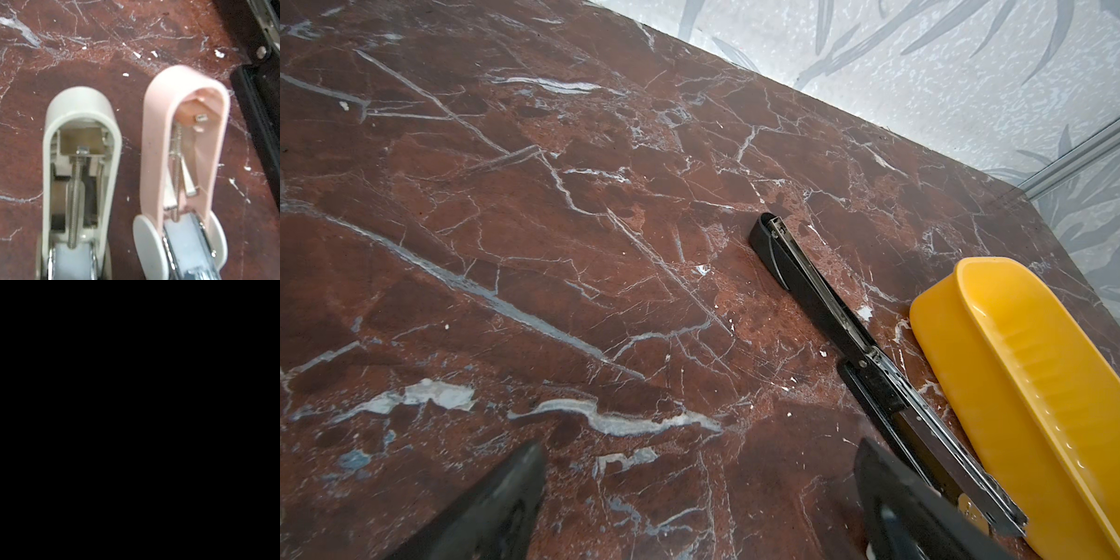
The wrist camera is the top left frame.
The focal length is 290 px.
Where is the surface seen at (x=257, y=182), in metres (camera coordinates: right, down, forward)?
(0.056, 0.020, 0.170)

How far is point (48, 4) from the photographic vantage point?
18.8 cm

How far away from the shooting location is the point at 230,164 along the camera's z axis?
0.171 metres

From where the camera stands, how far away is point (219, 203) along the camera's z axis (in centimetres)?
15.9

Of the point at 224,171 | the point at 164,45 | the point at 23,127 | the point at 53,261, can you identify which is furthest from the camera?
the point at 164,45

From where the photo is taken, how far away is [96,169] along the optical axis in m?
0.088

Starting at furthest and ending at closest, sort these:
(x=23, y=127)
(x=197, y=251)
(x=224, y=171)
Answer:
(x=224, y=171) > (x=23, y=127) > (x=197, y=251)

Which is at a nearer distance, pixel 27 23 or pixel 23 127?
pixel 23 127

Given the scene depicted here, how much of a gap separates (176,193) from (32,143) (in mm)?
74

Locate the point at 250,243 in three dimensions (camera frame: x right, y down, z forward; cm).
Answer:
(4.8, 4.4, 15.4)

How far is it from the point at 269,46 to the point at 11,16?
152 mm

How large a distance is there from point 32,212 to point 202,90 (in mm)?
88

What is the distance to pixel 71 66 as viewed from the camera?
0.562ft

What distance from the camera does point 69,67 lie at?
17.0cm

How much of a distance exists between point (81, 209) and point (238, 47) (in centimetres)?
16.3

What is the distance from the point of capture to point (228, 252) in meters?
0.150

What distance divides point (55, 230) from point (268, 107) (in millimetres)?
133

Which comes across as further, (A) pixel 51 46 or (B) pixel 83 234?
(A) pixel 51 46

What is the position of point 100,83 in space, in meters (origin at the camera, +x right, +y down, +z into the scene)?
(-0.024, -0.031, 0.171)

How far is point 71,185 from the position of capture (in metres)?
0.088

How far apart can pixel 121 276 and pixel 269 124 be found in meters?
0.108

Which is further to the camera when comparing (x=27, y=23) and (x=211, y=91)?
(x=27, y=23)

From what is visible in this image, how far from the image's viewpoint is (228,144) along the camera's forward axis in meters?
0.176
